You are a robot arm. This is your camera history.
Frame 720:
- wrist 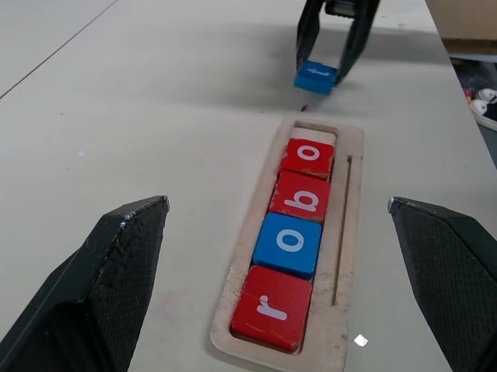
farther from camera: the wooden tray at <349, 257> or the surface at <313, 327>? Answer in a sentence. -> It's the wooden tray at <349, 257>.
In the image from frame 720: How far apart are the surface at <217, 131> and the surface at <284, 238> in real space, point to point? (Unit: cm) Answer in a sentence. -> The distance is about 10.7 centimetres.
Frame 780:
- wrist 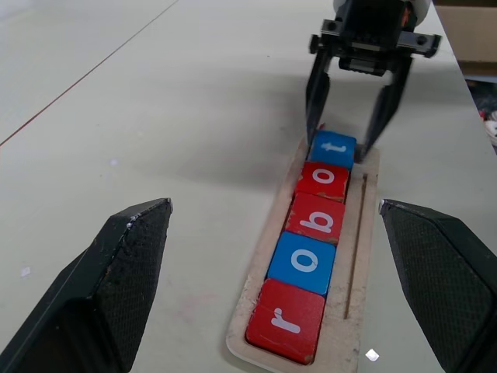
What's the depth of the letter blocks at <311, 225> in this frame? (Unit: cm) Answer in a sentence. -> The letter blocks at <311, 225> sit about 18.2 centimetres away.
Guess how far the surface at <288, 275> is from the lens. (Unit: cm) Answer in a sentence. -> It's about 15.9 centimetres away.
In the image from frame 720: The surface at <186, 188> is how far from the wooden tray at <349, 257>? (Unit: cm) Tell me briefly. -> About 10.5 centimetres.
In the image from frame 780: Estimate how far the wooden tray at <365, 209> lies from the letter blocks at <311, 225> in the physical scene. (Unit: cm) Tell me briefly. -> Approximately 4.2 centimetres.
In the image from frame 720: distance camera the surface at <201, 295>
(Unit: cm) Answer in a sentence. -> The depth is 15.9 centimetres.
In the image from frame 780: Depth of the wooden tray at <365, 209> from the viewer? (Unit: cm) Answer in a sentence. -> The camera is 19.8 centimetres from the wooden tray at <365, 209>.
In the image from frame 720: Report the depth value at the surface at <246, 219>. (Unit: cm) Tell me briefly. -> About 19.0 centimetres.
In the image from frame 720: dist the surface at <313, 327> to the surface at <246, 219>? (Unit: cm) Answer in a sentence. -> They're about 7.0 centimetres apart.
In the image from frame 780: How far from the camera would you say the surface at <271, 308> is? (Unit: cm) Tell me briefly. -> 14.8 centimetres or so.
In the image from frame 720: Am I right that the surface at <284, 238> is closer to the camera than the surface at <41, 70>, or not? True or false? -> True.
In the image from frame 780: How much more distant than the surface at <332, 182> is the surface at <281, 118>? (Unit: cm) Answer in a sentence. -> The surface at <281, 118> sits 6.0 centimetres further back.
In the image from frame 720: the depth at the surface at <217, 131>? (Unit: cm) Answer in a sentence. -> The surface at <217, 131> sits about 24.2 centimetres away.
